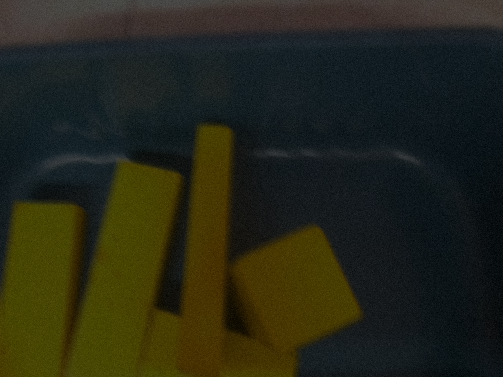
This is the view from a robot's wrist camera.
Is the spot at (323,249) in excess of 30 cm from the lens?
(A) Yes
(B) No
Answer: B
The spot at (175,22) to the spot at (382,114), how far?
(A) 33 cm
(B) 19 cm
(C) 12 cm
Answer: C
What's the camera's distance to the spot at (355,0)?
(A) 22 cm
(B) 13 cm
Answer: A
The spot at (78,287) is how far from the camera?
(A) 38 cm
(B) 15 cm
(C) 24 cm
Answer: B
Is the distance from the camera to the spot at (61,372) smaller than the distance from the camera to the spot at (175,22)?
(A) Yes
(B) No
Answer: A
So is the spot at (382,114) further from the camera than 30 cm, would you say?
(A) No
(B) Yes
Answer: A
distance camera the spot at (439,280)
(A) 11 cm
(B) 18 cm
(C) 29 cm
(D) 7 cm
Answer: B
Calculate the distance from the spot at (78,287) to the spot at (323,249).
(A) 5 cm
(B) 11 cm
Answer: B
